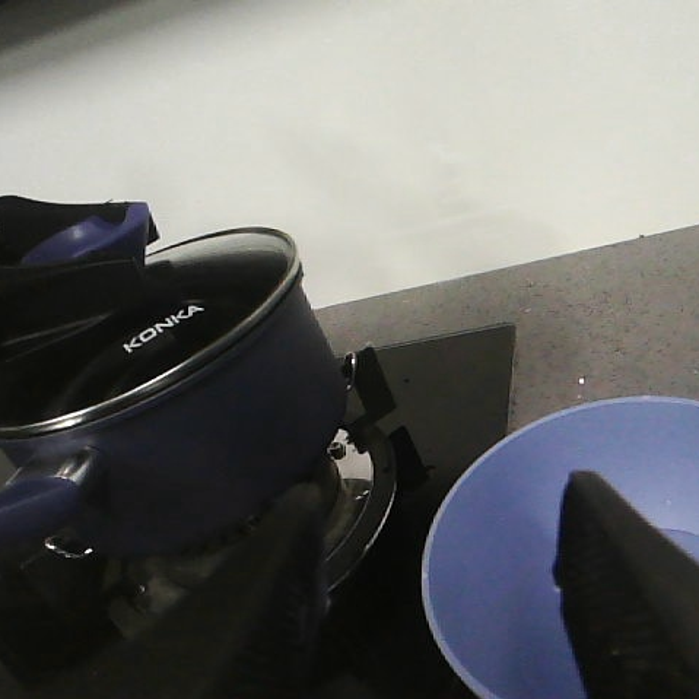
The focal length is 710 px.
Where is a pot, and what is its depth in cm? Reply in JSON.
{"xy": [172, 412], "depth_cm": 29.9}
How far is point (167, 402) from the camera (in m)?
0.30
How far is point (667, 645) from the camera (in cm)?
6.9
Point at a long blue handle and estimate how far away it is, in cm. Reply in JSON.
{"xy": [26, 510], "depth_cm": 27.6}
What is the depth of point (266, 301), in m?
0.33
